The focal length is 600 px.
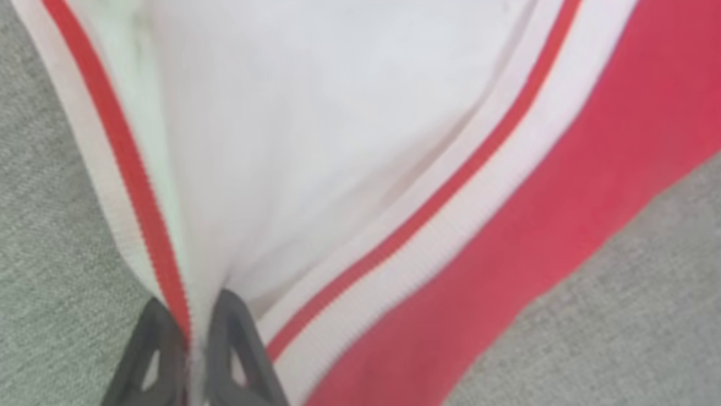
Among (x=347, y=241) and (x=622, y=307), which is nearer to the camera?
(x=347, y=241)

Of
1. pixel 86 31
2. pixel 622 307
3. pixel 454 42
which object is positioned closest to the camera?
pixel 86 31

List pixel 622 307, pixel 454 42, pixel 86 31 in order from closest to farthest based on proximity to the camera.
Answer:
1. pixel 86 31
2. pixel 454 42
3. pixel 622 307

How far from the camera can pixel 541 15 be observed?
14.3 centimetres

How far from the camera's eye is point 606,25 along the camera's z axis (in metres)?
0.146

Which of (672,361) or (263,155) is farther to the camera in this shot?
(672,361)

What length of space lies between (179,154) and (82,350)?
0.051m

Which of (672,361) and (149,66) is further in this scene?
(672,361)

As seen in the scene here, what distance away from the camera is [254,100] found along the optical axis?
128 millimetres

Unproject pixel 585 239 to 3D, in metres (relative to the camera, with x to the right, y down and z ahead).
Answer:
(0.052, 0.009, 0.156)

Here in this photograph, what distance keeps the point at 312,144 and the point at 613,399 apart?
0.104 m

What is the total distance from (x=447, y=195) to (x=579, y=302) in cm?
4.6

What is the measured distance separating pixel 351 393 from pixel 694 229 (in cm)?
9.3

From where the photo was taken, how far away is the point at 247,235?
12.9cm

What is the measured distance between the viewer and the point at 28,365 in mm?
122

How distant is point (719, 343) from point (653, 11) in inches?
3.40

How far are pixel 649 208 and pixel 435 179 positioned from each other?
0.182ft

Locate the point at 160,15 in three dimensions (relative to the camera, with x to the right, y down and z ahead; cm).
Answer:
(-4.0, -3.9, 12.0)

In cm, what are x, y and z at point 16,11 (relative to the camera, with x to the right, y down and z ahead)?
(-7.2, -4.2, 11.8)

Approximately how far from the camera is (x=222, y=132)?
0.126 meters

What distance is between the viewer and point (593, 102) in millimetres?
148

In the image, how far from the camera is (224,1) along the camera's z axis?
12.6cm

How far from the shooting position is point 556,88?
0.474 feet
